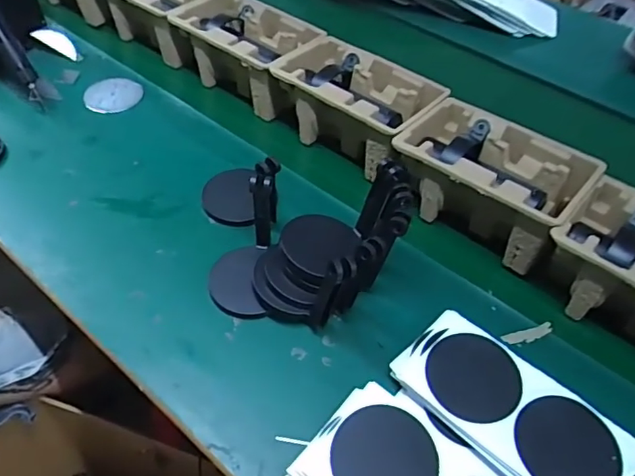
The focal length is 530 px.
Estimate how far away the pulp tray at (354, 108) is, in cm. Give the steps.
Opposite edges: (269, 68), (449, 93)
Real size ≈ 26.9 cm
Size in the image = √((449 - 269)² + (93 - 68)²) = 182 px
Distance from the camera = focal length · real size / size in the image = 530 · 26.9 / 182 = 78.3 cm
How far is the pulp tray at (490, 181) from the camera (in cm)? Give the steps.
Opposite edges: (404, 130), (564, 222)
Real size ≈ 23.9 cm
Size in the image = √((564 - 404)² + (222 - 130)²) = 185 px
Distance from the camera = focal length · real size / size in the image = 530 · 23.9 / 185 = 68.5 cm
